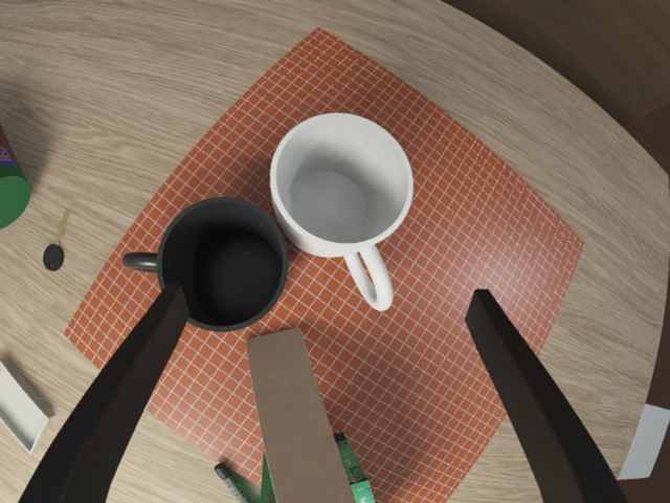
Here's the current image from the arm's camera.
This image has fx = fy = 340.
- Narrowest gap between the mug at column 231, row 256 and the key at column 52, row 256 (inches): 3.7
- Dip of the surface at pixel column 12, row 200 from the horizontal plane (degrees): 90
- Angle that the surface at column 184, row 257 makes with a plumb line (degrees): 0
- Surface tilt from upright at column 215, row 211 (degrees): 0
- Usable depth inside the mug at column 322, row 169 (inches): 3.0
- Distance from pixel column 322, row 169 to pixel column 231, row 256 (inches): 3.9
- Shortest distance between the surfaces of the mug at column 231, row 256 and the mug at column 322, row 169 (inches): 0.2
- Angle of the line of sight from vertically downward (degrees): 12
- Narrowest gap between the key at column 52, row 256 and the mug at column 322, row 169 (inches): 7.4
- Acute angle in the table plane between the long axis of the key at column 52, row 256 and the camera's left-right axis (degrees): 83
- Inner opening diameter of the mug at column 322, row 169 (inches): 3.1
